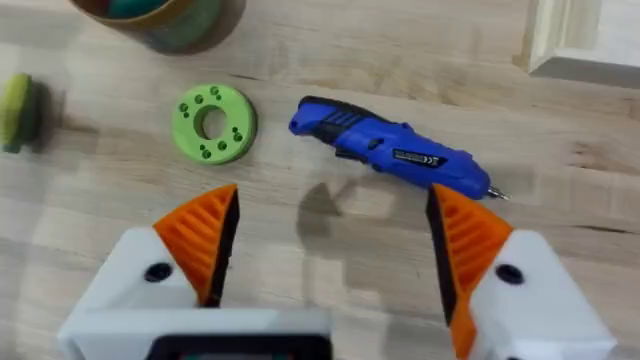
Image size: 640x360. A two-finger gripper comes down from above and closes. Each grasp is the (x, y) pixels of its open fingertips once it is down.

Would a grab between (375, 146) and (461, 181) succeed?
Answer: No

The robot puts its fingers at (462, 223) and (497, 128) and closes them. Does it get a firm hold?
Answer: No

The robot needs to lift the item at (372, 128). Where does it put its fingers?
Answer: [[370, 183], [399, 110]]

